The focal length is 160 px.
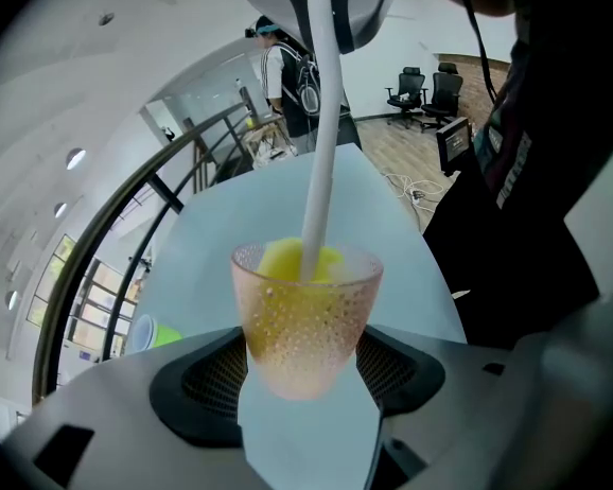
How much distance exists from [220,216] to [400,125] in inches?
160.48

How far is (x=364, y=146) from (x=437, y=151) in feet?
3.88

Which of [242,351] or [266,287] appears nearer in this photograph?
[266,287]

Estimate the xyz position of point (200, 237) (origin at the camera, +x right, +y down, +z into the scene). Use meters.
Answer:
(-0.340, -0.027, 0.459)

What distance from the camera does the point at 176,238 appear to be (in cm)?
50.5

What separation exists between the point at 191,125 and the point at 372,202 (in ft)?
13.17

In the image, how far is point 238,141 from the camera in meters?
1.61

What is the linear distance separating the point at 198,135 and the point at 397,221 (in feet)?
4.95

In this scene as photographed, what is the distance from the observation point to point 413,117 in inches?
113.16

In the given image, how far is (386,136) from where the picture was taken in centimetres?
246.9

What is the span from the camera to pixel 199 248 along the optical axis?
423 mm

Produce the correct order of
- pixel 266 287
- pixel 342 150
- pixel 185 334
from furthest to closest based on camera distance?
pixel 342 150, pixel 185 334, pixel 266 287

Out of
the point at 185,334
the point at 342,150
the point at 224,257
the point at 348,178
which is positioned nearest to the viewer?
the point at 185,334

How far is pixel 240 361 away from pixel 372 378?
6.9cm

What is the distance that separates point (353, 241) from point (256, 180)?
46.4cm

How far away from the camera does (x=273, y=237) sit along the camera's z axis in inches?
14.65

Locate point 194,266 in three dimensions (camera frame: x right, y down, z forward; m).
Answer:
(-0.307, 0.059, 0.382)

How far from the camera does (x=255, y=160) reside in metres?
1.49

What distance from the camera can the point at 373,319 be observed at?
218 mm

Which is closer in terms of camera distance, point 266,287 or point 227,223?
point 266,287

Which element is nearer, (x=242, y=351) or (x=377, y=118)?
(x=242, y=351)

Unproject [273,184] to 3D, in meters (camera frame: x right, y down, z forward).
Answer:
(-0.115, -0.214, 0.532)

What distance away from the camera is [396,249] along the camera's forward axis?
0.28m
